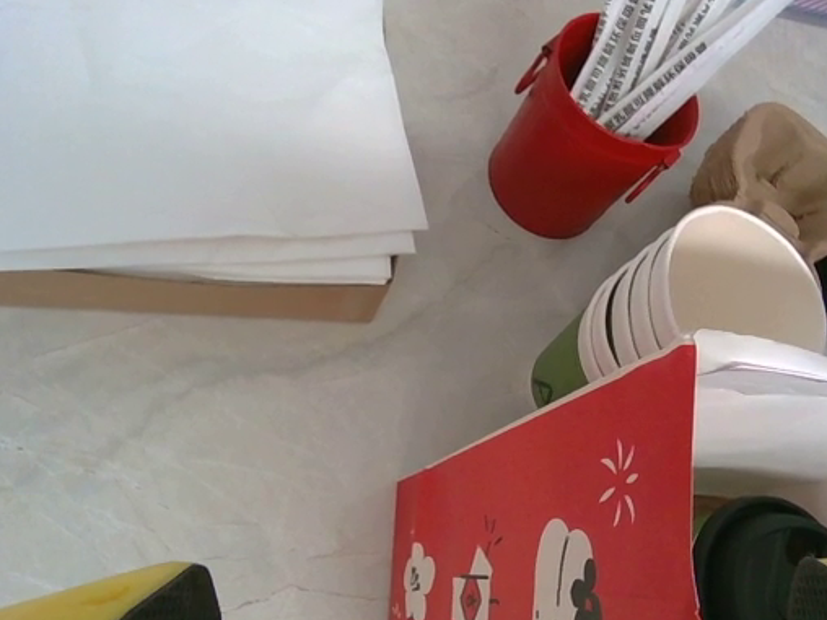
Tallying items from right to left across the image, does the red cup get tallied before the lid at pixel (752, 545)?
no
If this photo were printed on thin paper and viewed from the front, which side would the red cup be on, left or right?
right
After applying np.flipud to the image, which would appear higher, the lid or the red cup?
the lid
If the lid gets towed away from the middle of the image, which side goes first, right or left?
right
